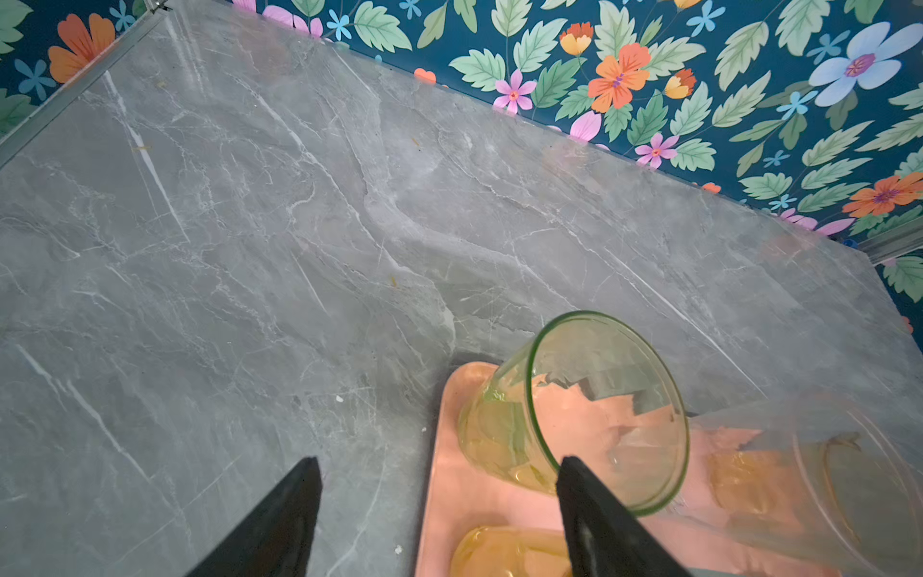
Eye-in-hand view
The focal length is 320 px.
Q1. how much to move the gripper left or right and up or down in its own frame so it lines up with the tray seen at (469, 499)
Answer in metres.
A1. Right: 0.022 metres, then down: 0.151 metres

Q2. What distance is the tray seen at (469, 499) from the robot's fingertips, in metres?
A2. About 0.177 metres

